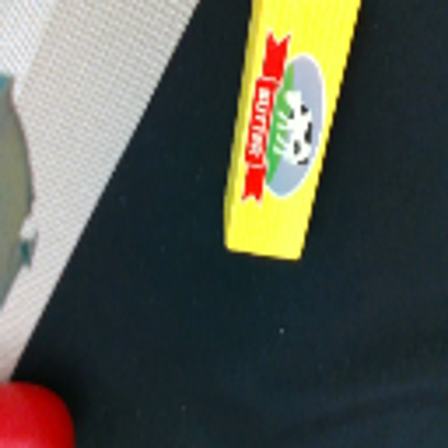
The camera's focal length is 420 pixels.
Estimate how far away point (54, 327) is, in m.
0.236
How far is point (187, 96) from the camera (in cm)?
18.2
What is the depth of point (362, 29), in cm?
17.1
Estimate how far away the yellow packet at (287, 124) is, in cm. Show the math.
Actual size ≈ 3.4 cm
Endpoints: (240, 118), (327, 130)
Apparent size = √((327 - 240)² + (130 - 118)²) = 88 px
Distance = focal length · actual size / apparent size = 420 · 3.4 / 88 = 16.2 cm
